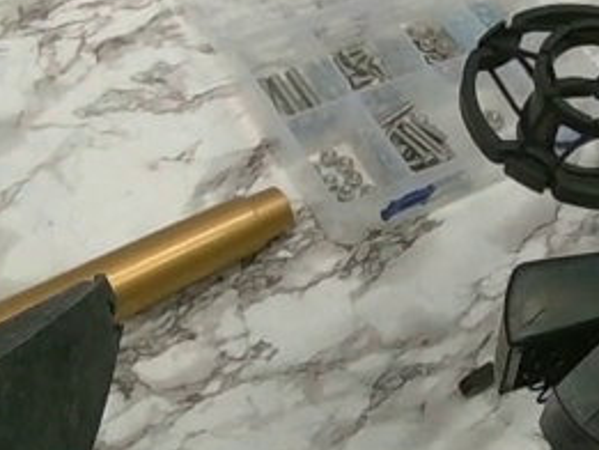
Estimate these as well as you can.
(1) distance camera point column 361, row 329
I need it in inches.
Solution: 19 in or so.
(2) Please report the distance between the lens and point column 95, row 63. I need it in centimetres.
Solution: Looks like 56 cm.
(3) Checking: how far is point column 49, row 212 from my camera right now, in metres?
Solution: Depth: 0.50 m.
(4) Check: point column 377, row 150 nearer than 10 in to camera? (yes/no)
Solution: No.
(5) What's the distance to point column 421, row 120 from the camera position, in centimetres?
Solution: Depth: 54 cm.
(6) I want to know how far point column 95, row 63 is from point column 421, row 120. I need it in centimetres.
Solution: They're about 20 cm apart.
